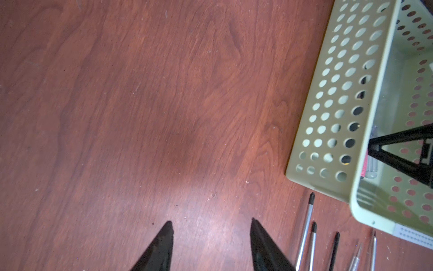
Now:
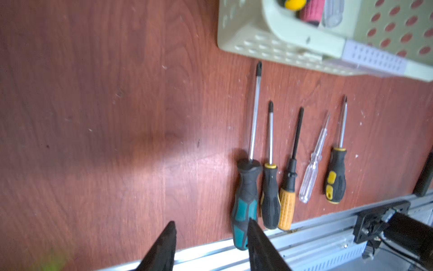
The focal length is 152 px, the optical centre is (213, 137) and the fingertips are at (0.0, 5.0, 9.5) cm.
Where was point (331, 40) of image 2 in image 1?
[387, 222]
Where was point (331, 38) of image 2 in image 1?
[387, 221]
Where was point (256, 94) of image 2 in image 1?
[307, 216]
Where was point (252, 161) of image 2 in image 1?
out of view
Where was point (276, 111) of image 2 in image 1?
[317, 231]
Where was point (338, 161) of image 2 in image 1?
out of view
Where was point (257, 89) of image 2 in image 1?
[309, 214]
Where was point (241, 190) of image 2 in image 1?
out of view
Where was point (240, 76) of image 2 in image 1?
[295, 198]
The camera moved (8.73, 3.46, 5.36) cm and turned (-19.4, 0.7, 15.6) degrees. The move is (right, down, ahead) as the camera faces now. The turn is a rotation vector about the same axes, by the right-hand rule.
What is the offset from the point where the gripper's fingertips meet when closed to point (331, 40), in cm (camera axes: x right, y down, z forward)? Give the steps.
Match in image 1: (387, 222)
Lens distortion: small, but non-square pixels can throw off triangulation
Estimated depth ≈ 9.1 cm
Right of the camera ≈ 7.1 cm
Down from the camera ≈ -5.5 cm
From the fingertips = (right, down, depth) - fingertips = (7.1, -5.5, 9.1) - (0.0, 5.0, 9.5) = (7.1, -10.5, -0.4) cm
Would closing now pinch that exact spot? no
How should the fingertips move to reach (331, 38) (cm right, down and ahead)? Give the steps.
Match in image 1: (387, 221)
Lens distortion: small, but non-square pixels can throw off triangulation
Estimated depth ≈ 9.0 cm
Right of the camera ≈ 7.0 cm
Down from the camera ≈ -5.5 cm
From the fingertips = (right, down, depth) - fingertips = (7.0, -5.5, 9.0) - (0.0, 5.0, 9.5) = (7.0, -10.5, -0.5) cm
Would closing now pinch that exact spot? no
